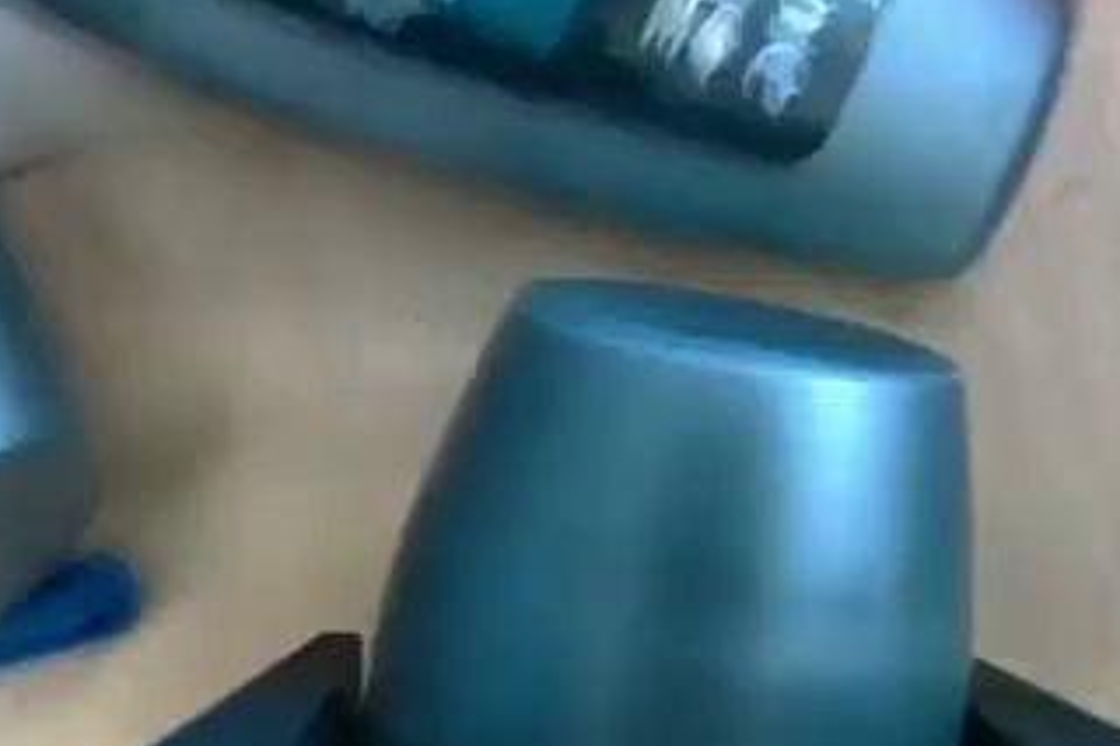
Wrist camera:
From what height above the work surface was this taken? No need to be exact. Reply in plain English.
It's 11cm up.
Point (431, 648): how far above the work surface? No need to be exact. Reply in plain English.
Its height is 3cm.
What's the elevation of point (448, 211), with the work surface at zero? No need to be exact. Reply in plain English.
It's 0cm up.
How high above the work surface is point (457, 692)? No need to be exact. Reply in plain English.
It's 4cm up.
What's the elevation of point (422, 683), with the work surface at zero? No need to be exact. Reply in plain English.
Its height is 3cm.
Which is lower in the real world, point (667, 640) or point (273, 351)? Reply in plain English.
Point (273, 351) is lower.
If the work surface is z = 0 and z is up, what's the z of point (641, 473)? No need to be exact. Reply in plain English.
Its height is 4cm.
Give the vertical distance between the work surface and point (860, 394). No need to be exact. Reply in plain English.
Its height is 4cm.
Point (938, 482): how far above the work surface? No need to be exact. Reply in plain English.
Its height is 3cm.
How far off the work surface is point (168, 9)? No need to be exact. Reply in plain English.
It's 3cm up.
